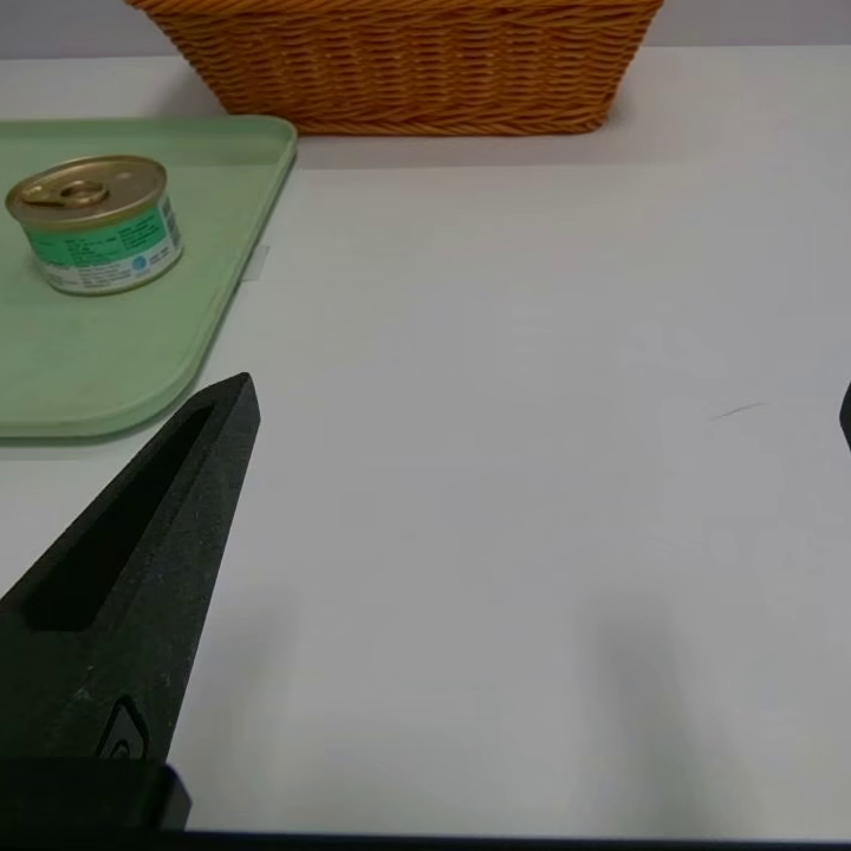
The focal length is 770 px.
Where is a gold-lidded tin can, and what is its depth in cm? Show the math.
Location: (89, 208)
Edge pixels: (28, 241), (171, 209)
Size in pixels = √((171 − 28)² + (241 − 209)²) = 147 px
Physical size ≈ 5.8 cm
Distance = focal length × physical size ÷ size in pixels = 770 × 5.8 ÷ 147 = 30.4 cm
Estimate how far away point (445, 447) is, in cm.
26.1
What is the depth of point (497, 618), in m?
0.212
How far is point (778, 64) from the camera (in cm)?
53.8
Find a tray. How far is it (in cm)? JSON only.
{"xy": [5, 358], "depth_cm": 30.0}
